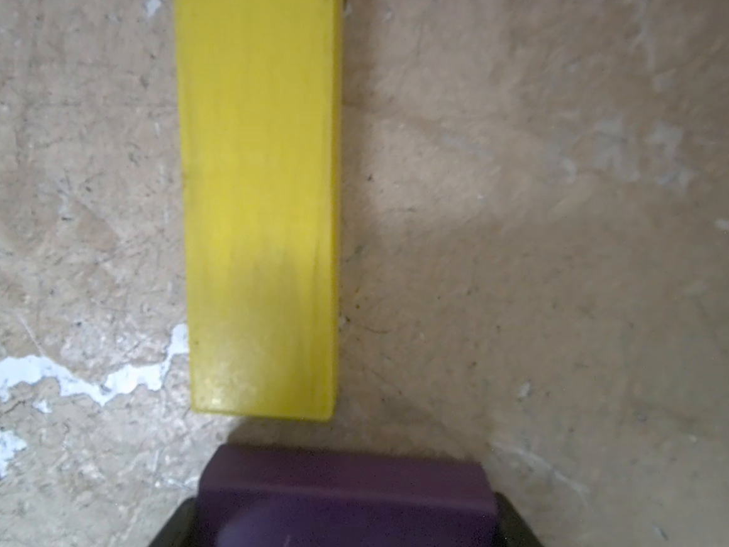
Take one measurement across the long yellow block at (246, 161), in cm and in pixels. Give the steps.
True size ≈ 2.9 cm
Edges: (182, 162), (338, 161)
Size in the image = sqrt((338 - 182)^2 + (162 - 161)^2) = 156 px
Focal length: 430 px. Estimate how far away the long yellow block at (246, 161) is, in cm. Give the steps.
Depth = focal length * true size / size in the image = 430 * 2.9 / 156 = 8.0 cm
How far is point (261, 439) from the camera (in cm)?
10.1
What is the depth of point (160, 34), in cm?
8.9
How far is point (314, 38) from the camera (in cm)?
7.3
